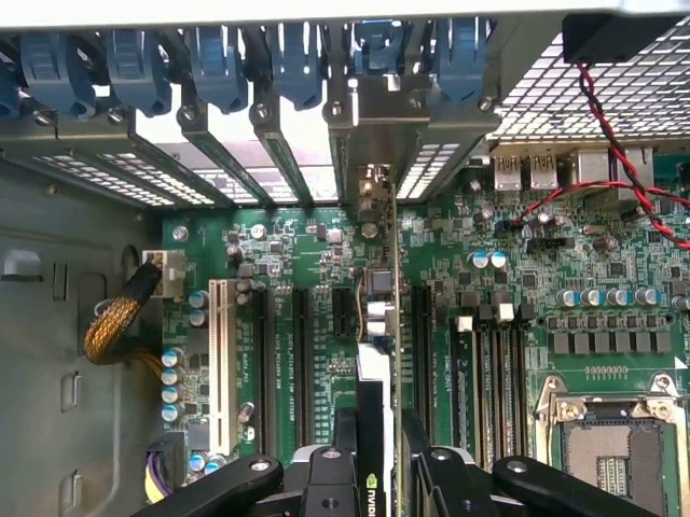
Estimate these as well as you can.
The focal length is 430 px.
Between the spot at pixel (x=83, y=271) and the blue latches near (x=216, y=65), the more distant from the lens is the spot at pixel (x=83, y=271).
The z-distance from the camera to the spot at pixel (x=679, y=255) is 8.7 inches.
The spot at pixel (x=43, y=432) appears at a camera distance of 5.8 inches.
